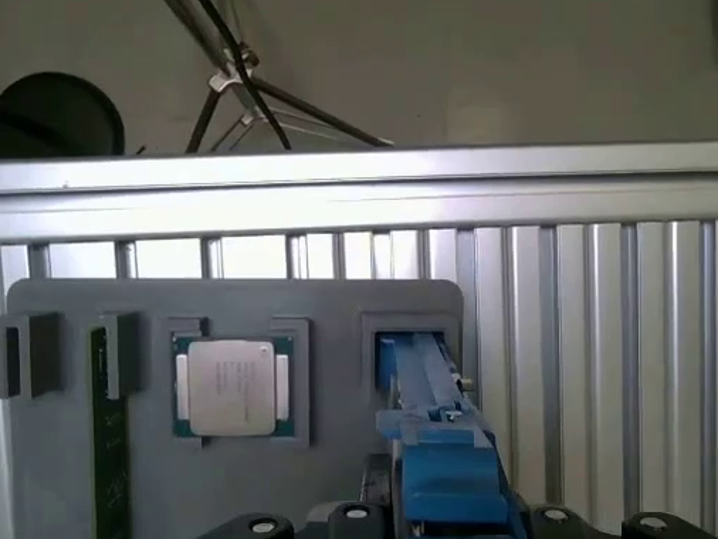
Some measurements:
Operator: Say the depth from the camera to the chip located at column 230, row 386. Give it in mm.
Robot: The depth is 246 mm.
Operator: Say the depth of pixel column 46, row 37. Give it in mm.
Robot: The depth is 1063 mm.
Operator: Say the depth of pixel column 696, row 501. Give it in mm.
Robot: The depth is 267 mm.
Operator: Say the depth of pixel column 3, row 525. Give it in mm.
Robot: The depth is 258 mm.
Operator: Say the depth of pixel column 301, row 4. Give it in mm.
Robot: The depth is 1064 mm.
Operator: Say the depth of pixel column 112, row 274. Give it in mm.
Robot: The depth is 263 mm.
